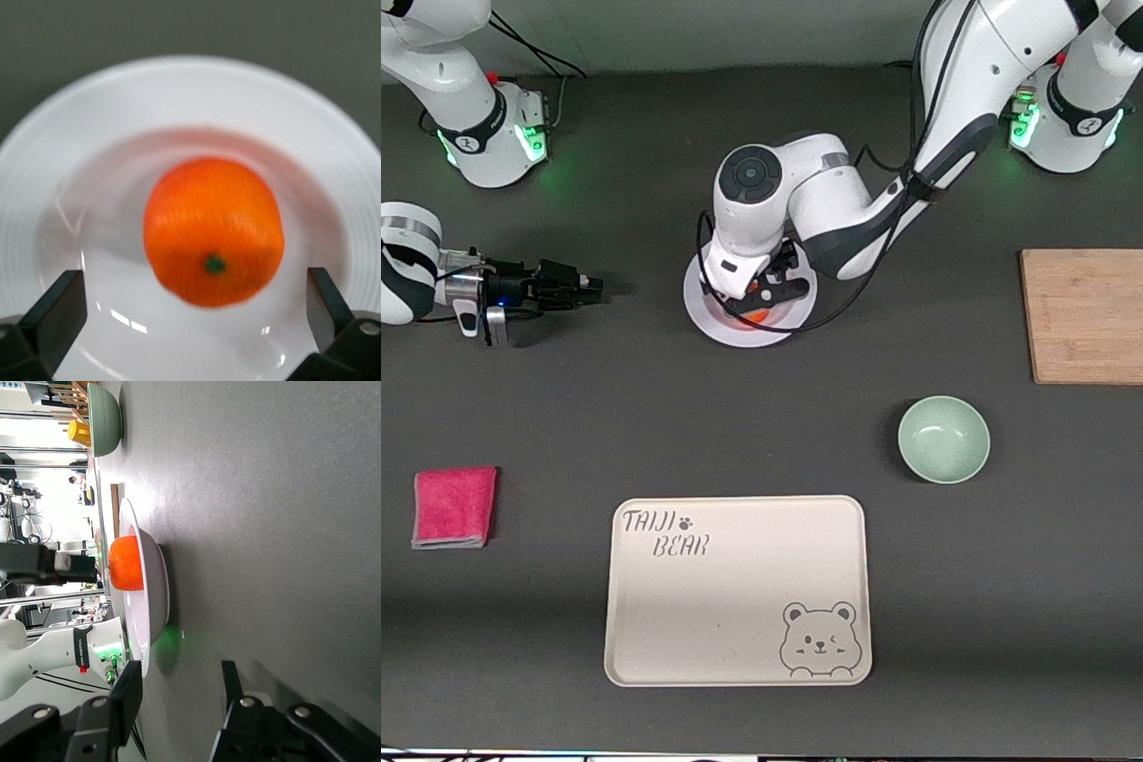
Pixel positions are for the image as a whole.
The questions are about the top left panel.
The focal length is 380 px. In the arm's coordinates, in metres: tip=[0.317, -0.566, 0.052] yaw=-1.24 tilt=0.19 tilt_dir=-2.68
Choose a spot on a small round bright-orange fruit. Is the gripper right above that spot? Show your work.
Small round bright-orange fruit: at (213, 244)
Going straight down, the gripper lands at: (197, 292)
Gap right in the picture ≈ 0.008 m
Gap up in the picture ≈ 0.024 m
Picture right, in the arm's axes = (cos(yaw), sin(yaw)) = (cos(-1.24), sin(-1.24)) = (0.325, -0.946)
Picture up, in the arm's axes = (-sin(yaw), cos(yaw)) = (0.946, 0.325)
Move = gap right × picture right + gap up × picture up = 0.008 × (0.325, -0.946) + 0.024 × (0.946, 0.325) = (0.025, 0.000) m
Target = tip + move = (0.317, -0.566) + (0.025, 0.000) = (0.342, -0.566) m
Distance to move = √(0.025² + 0.000²) = 0.025 m
Lined up (within 0.02 m)? 0.025 ≥ 0.02, so no
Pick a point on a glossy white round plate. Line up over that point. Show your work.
Glossy white round plate: at (32, 166)
Going straight down, the gripper lands at: (197, 292)
Gap right in the picture ≈ -0.074 m
Gap up in the picture ≈ 0.051 m
Picture right, in the arm's axes = (cos(yaw), sin(yaw)) = (cos(-1.24), sin(-1.24)) = (0.325, -0.946)
Picture up, in the arm's axes = (-sin(yaw), cos(yaw)) = (0.946, 0.325)
Move = gap right × picture right + gap up × picture up = -0.074 × (0.325, -0.946) + 0.051 × (0.946, 0.325) = (0.024, 0.087) m
Target = tip + move = (0.317, -0.566) + (0.024, 0.087) = (0.341, -0.479) m
Distance to move = √(0.024² + 0.087²) = 0.090 m
Lined up before moving (within 0.02 m)? 0.090 ≥ 0.02, so no
